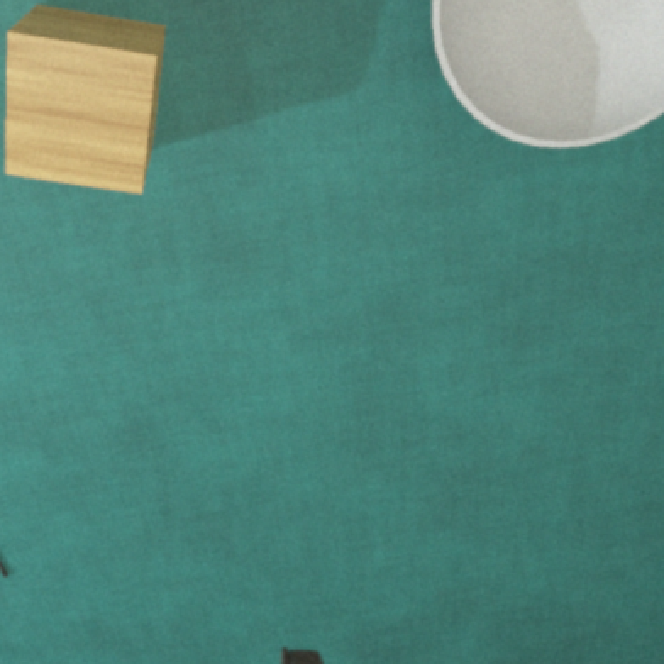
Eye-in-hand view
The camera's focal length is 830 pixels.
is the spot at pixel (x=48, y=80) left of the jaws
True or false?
True.
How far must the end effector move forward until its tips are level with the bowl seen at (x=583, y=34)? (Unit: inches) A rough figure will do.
Approx. 13 inches.
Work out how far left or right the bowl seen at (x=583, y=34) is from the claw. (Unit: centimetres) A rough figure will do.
For the bowl seen at (x=583, y=34): 19 centimetres right.
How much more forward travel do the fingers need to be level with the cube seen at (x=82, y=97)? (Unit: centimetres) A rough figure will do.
28 centimetres from the fingertips.
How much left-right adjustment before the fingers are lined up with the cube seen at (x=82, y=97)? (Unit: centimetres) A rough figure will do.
4 centimetres left or so.
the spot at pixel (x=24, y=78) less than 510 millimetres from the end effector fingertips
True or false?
True.
